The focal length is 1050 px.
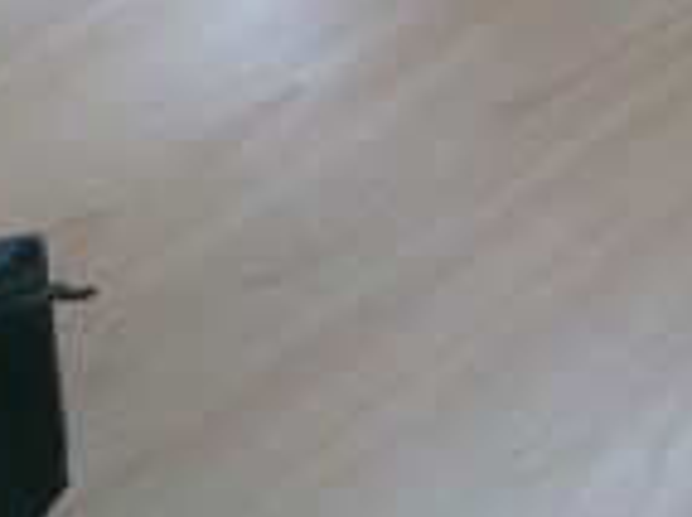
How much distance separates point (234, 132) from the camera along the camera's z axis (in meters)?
0.313

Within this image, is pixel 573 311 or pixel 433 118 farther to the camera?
pixel 433 118

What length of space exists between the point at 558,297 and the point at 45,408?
0.634 feet

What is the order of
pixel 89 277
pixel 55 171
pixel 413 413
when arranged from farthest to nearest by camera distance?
pixel 55 171 → pixel 89 277 → pixel 413 413

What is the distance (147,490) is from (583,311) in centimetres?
11.3

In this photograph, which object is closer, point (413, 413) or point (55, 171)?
point (413, 413)

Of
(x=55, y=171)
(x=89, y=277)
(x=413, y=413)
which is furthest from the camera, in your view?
(x=55, y=171)

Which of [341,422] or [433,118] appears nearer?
[341,422]

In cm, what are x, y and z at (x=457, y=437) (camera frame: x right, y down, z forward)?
(2.6, 4.1, 24.5)

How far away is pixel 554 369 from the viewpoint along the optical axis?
25.4cm

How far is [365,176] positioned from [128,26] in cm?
10.5

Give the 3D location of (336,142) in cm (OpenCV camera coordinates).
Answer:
(-0.2, -3.4, 30.7)

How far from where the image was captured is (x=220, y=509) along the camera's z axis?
239 millimetres

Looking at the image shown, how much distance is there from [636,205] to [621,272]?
0.96 inches

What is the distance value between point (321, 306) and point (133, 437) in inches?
2.20

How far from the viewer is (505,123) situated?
1.005 feet

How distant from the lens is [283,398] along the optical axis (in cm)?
25.5

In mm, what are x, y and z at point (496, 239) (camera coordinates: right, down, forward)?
(41, -5, 280)

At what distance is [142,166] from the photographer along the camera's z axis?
30.6cm

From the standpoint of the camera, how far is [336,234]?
285 mm

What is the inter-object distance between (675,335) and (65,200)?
0.170m

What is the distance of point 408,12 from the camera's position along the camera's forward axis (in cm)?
34.0

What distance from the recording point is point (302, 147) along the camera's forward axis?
1.007 ft
